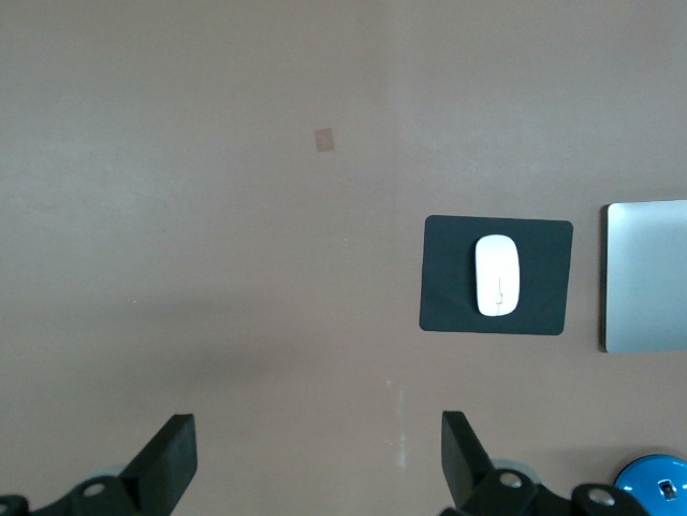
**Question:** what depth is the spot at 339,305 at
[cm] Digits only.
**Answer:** 58.2

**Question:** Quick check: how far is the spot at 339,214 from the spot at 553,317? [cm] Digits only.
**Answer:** 33.6

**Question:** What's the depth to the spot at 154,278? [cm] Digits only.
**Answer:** 57.6

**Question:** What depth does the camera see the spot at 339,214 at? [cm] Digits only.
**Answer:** 57.0

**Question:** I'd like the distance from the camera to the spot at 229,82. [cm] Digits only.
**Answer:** 55.0

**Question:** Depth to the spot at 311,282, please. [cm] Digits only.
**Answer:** 57.8

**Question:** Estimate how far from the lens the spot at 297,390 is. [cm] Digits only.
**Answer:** 59.4

